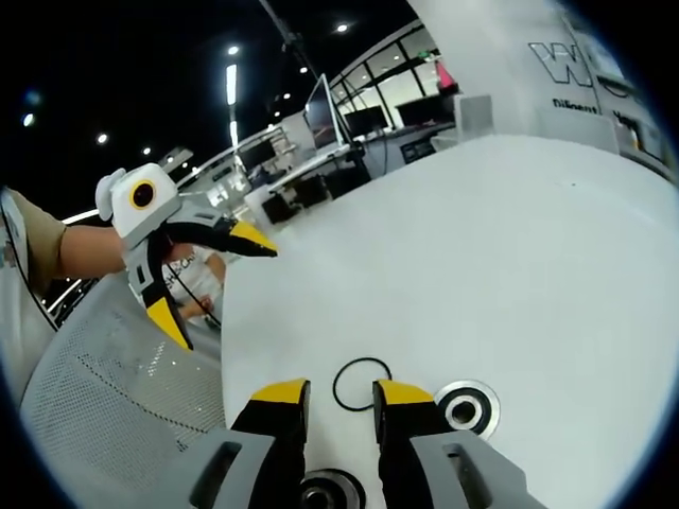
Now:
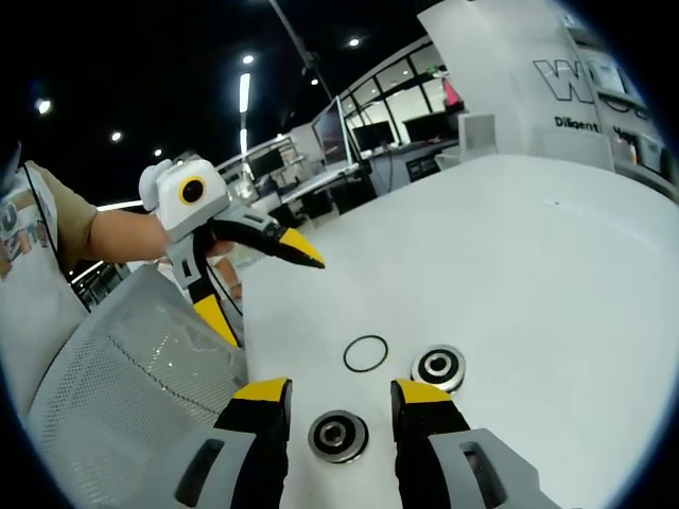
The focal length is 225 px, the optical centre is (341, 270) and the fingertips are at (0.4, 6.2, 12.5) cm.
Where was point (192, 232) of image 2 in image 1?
[146, 238]
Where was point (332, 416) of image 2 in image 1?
[316, 478]
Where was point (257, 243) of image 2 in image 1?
[210, 240]
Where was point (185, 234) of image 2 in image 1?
[139, 240]
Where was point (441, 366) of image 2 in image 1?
[470, 415]
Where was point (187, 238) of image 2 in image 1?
[142, 244]
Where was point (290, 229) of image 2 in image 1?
[243, 220]
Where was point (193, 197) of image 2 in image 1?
[144, 201]
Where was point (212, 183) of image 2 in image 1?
[161, 185]
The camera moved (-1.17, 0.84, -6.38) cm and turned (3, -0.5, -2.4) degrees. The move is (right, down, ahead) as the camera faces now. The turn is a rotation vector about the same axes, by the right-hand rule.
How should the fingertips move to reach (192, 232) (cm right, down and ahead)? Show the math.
Match in image 1: (146, 238)
Lens distortion: too large to triangulate
Depth: about 19.1 cm
Right of the camera: about -15.3 cm
Down from the camera: about -3.8 cm
From the fingertips = (right, down, depth) - fingertips = (-15.3, -3.8, 19.1) - (0.4, 6.2, 12.5) = (-15.7, -10.0, 6.6) cm
Between the fingers? no
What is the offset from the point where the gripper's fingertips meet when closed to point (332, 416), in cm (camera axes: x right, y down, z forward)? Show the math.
Match in image 1: (316, 478)
Lens distortion: too large to triangulate
Depth: about 14.0 cm
Right of the camera: about -0.7 cm
Down from the camera: about 10.7 cm
From the fingertips = (right, down, depth) - fingertips = (-0.7, 10.7, 14.0) - (0.4, 6.2, 12.5) = (-1.1, 4.5, 1.5) cm
Between the fingers? no
